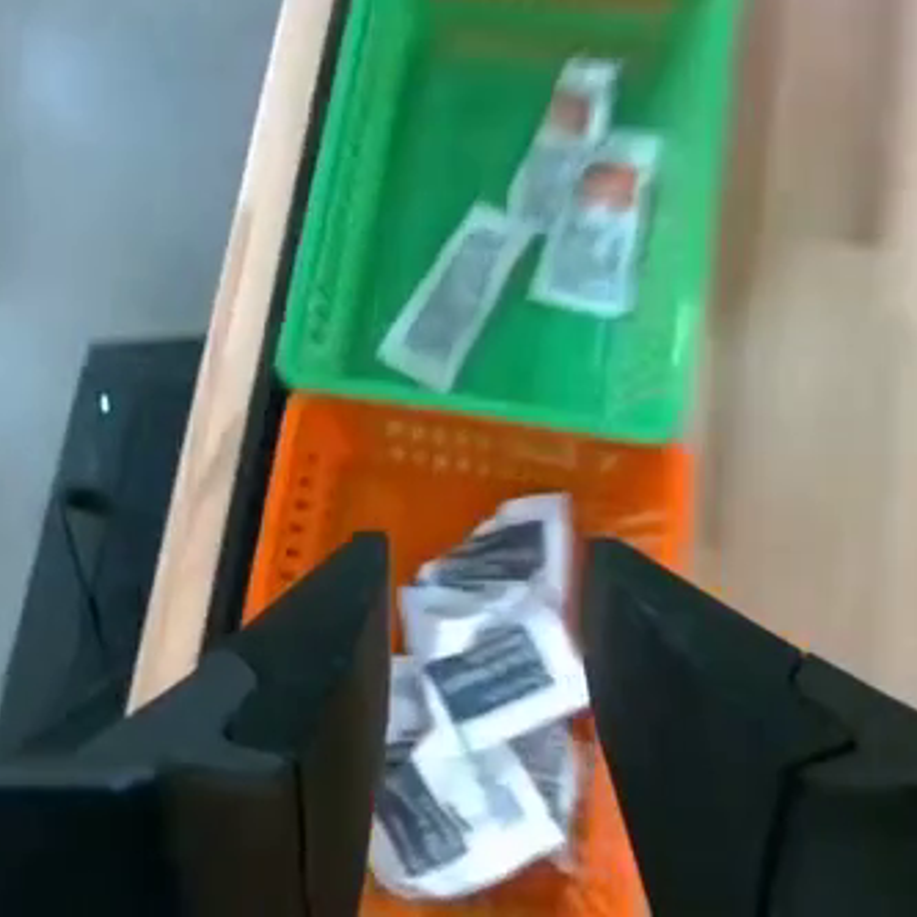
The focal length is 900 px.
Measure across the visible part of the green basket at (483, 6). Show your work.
Real size ≈ 11.5 cm
Edges: (323, 140), (714, 202)
Apparent size = √((714 − 323)² + (202 − 140)²) = 396 px
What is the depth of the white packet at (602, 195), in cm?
31.3
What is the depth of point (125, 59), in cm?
130.0
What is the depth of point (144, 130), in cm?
127.7
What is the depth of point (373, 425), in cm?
27.5
